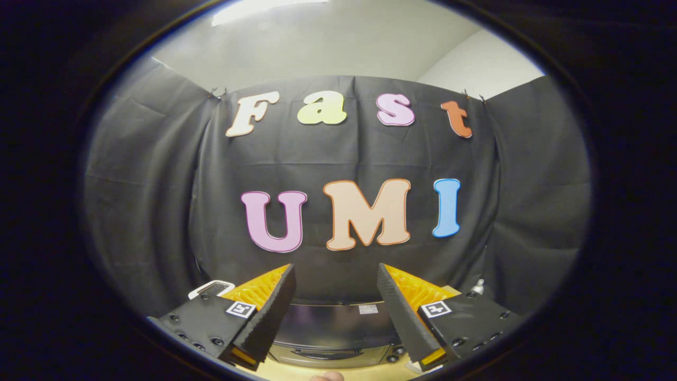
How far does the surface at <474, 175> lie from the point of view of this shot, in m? 0.718 meters.
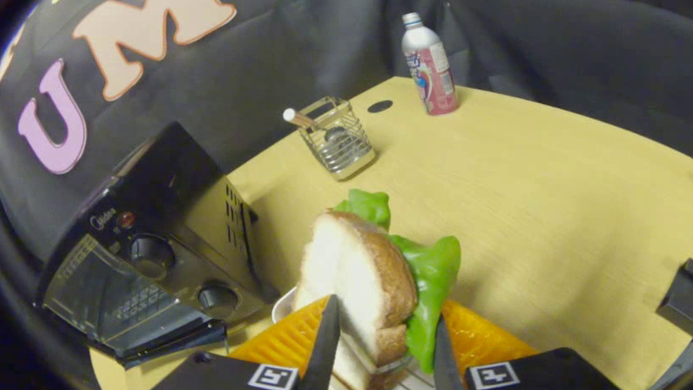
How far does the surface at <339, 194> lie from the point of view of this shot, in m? 0.362 meters.
